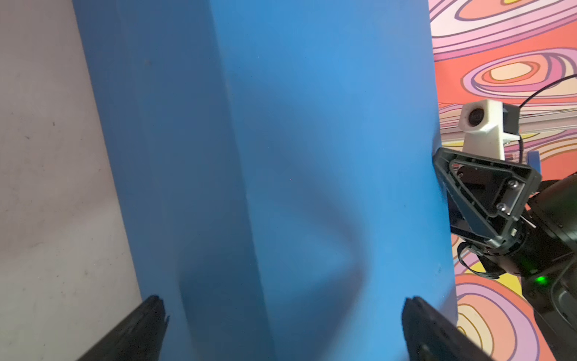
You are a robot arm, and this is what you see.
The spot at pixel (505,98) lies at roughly 20.4 inches from the camera.
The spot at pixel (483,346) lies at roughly 24.9 inches from the camera.
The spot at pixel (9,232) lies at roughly 4.3 inches from the camera.
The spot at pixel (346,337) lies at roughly 4.3 inches from the camera.
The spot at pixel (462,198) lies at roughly 9.0 inches from the camera.
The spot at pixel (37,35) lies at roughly 4.5 inches from the camera.
